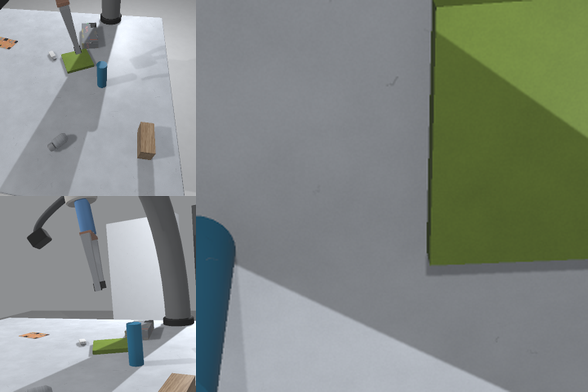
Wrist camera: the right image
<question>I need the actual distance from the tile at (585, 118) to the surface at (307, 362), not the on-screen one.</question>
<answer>136 mm.</answer>
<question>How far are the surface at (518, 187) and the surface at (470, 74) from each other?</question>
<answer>43 mm.</answer>
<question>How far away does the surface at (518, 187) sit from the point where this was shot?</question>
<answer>272 mm.</answer>
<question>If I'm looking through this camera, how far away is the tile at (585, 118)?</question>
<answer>261 mm.</answer>
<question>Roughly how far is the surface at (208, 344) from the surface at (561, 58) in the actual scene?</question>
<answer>131 mm.</answer>
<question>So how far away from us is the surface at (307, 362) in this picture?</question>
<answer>315 mm.</answer>
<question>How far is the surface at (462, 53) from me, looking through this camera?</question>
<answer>247 mm.</answer>
